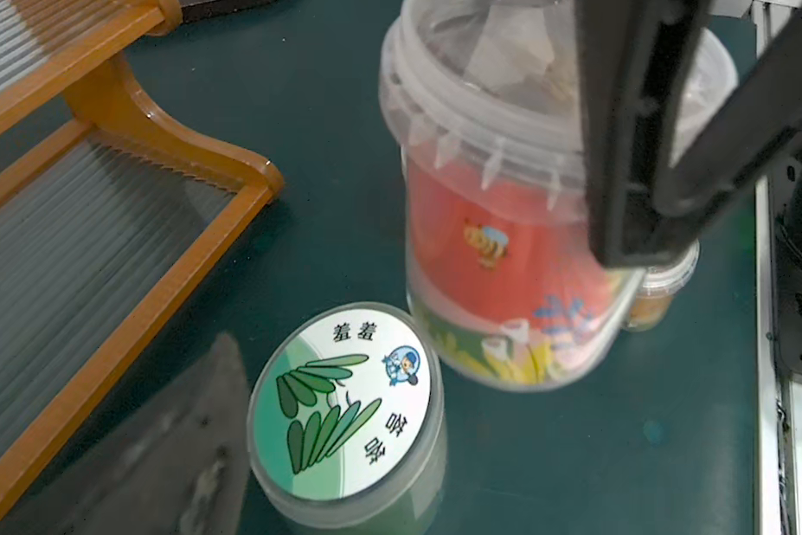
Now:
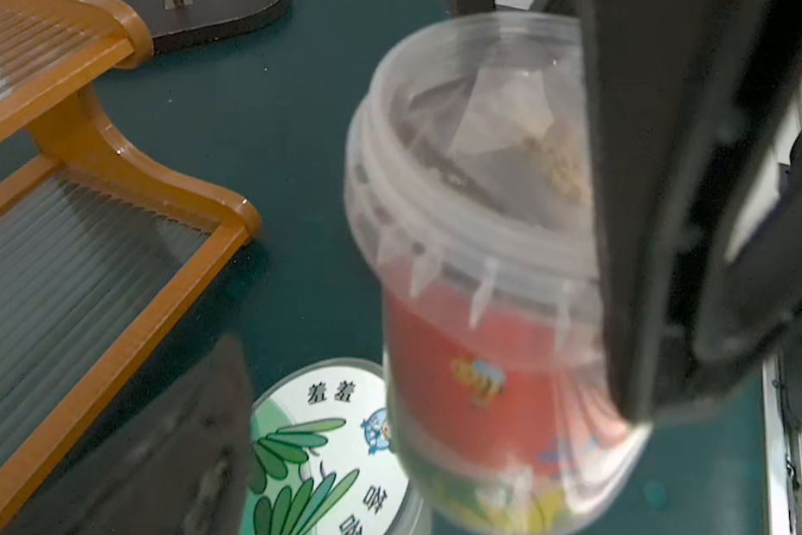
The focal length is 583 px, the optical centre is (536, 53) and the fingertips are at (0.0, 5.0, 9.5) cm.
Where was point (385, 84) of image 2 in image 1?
[412, 10]
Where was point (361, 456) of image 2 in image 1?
[383, 387]
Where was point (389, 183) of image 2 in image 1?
[418, 81]
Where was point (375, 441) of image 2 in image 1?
[395, 375]
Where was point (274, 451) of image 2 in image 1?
[304, 381]
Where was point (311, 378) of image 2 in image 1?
[336, 319]
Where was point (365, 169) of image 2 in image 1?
[398, 73]
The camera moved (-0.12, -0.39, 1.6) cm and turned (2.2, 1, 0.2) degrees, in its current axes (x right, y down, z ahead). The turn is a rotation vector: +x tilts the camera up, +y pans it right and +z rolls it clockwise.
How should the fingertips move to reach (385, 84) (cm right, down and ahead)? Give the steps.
Same point in image 1: (412, 10)
Lens distortion: small, but non-square pixels can throw off triangulation
Depth ~ 9.6 cm
Right of the camera = (x - centre x) * depth / focal length = (385 - 536) * 9.6 / 583 = -2.5 cm
Down from the camera = (y - centre y) * depth / focal length = (84 - 53) * 9.6 / 583 = 0.5 cm
From the fingertips = (right, down, depth) - fingertips = (-2.5, 0.5, 9.6) - (0.0, 5.0, 9.5) = (-2.5, -4.5, 0.1) cm
If I closed now, would that point be between the fingertips? no
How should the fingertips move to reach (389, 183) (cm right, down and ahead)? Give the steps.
Same point in image 1: (418, 81)
Lens distortion: small, but non-square pixels can throw off triangulation
Depth ~ 8.3 cm
Right of the camera = (x - centre x) * depth / focal length = (389 - 536) * 8.3 / 583 = -2.1 cm
Down from the camera = (y - centre y) * depth / focal length = (183 - 53) * 8.3 / 583 = 1.9 cm
From the fingertips = (right, down, depth) - fingertips = (-2.1, 1.9, 8.3) - (0.0, 5.0, 9.5) = (-2.1, -3.1, -1.2) cm
If I closed now, would that point be between the fingertips? no
